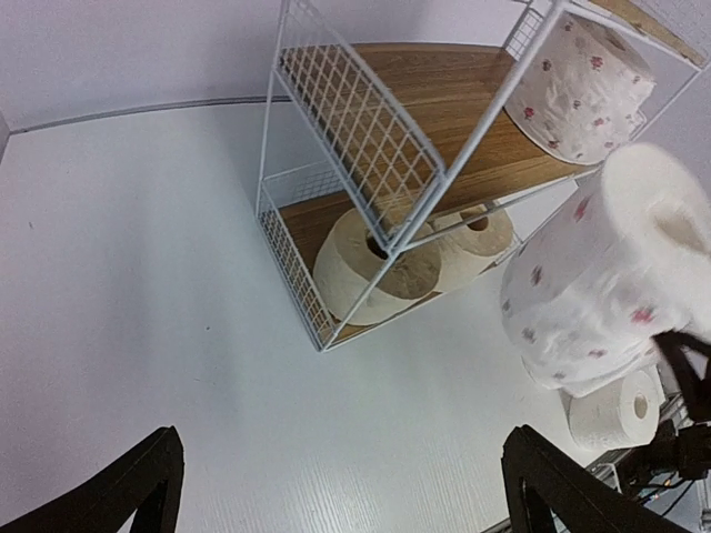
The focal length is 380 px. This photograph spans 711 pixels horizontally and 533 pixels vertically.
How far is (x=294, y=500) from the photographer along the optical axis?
0.347 metres

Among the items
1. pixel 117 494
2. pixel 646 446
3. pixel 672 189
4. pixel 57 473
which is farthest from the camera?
pixel 646 446

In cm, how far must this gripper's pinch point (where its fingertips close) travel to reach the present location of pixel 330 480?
33.1

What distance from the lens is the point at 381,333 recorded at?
0.458 metres

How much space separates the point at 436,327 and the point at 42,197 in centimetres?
58.4

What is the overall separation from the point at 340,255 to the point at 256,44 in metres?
0.393

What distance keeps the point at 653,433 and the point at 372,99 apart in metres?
0.568

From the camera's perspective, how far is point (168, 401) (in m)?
0.362

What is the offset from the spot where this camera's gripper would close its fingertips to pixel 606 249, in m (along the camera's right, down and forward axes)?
(0.106, -0.057, 0.035)

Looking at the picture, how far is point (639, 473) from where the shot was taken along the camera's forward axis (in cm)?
41.7

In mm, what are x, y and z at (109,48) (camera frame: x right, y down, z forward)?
(-351, -315, 426)

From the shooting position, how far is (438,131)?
0.274 m

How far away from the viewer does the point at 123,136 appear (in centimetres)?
49.4

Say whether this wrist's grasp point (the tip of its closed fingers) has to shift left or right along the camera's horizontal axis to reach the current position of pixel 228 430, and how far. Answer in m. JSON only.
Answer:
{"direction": "left", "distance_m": 0.125}

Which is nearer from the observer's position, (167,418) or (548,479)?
(548,479)

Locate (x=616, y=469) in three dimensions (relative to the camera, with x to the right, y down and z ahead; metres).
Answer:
(0.430, 0.333, 0.429)

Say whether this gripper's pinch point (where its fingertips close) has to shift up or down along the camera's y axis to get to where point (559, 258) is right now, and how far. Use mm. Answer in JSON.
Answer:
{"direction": "up", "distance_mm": 54}

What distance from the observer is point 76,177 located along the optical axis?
1.462 feet

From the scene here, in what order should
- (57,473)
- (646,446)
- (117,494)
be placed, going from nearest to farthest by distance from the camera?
1. (117,494)
2. (57,473)
3. (646,446)

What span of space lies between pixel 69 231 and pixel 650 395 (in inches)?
33.14

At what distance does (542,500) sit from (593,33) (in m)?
0.310

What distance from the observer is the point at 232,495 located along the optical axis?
334 mm

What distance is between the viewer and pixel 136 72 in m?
0.483

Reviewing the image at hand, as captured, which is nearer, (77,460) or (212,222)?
(77,460)

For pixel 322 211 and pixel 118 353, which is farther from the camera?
pixel 322 211

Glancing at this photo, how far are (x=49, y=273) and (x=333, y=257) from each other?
367 mm

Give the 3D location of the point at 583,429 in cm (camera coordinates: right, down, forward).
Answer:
(34.3, 24.3, 43.2)
